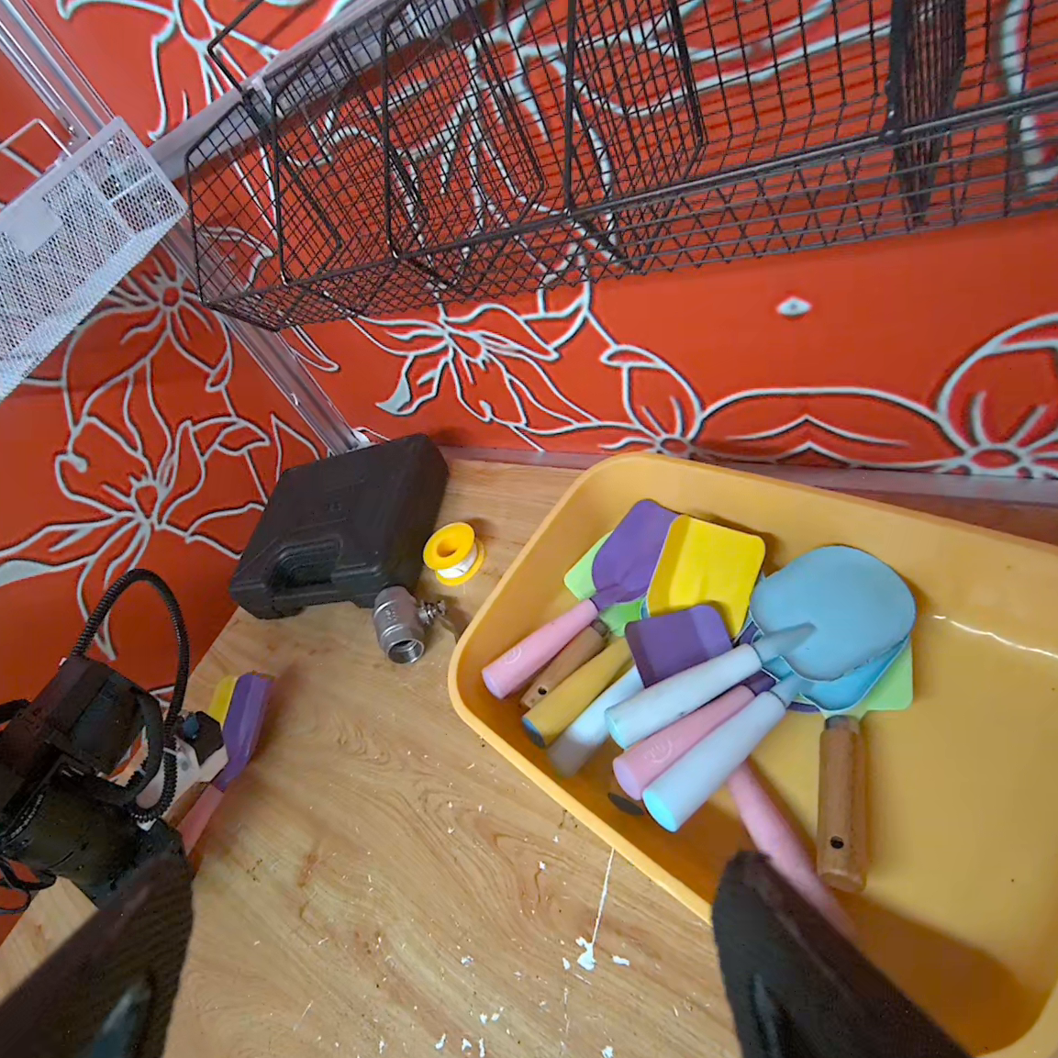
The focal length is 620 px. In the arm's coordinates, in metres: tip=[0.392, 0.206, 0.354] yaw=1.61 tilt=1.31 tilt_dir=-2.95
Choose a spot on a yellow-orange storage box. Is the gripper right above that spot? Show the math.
Yellow-orange storage box: at (1003, 762)
Where the gripper would land: below the image
Error right in the image ≈ 0.156 m
Error up in the image ≈ 0.132 m
Image right, in the arm's axes = (cos(yaw), sin(yaw)) = (cos(1.61), sin(1.61)) = (-0.039, 0.999)
Image up, in the arm's axes = (-sin(yaw), cos(yaw)) = (-0.999, -0.039)
Move = error right · image right + error up · image up = 0.156 · (-0.039, 0.999) + 0.132 · (-0.999, -0.039) = (-0.138, 0.151) m
Goal = tip + move = (0.392, 0.206) + (-0.138, 0.151) = (0.254, 0.357) m
Distance to move = √((-0.138)² + 0.151²) = 0.205 m
Lined up (within 0.02 m)? 0.205 ≥ 0.02, so no
